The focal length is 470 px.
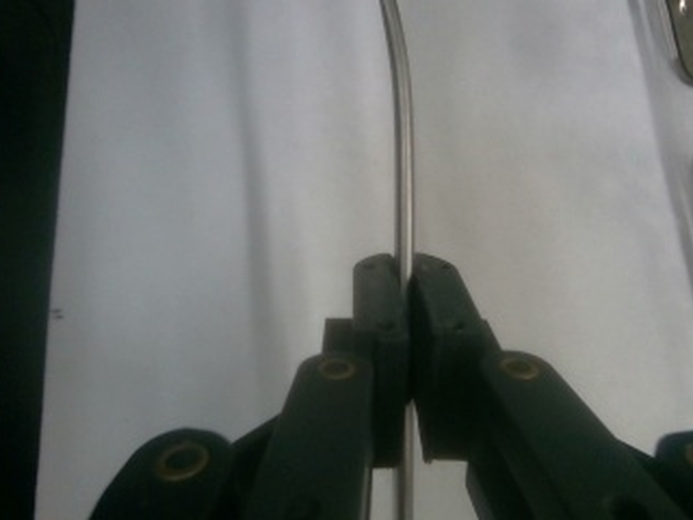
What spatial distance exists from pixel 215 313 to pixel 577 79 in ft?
0.608

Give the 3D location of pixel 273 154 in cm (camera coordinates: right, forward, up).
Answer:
(-2.4, 15.6, 3.5)

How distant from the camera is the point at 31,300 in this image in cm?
12.8

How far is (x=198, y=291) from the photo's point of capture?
5.49 inches

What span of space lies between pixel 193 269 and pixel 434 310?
0.087m

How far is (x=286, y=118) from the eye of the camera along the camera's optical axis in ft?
0.526

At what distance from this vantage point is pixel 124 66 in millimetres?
148

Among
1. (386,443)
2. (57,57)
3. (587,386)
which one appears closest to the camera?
(386,443)

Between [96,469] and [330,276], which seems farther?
[330,276]

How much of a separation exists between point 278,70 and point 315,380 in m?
0.128

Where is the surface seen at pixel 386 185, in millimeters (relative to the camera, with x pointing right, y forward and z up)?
(14, 166, 26)

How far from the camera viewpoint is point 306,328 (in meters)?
0.146

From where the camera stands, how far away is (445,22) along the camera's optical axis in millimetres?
191

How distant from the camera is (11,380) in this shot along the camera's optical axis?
0.403 ft

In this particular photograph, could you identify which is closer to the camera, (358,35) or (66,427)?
(66,427)

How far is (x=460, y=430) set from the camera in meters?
0.075

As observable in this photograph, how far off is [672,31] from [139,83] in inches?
9.88

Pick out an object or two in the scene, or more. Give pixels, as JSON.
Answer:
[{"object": "thin handle", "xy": [399, 128]}]
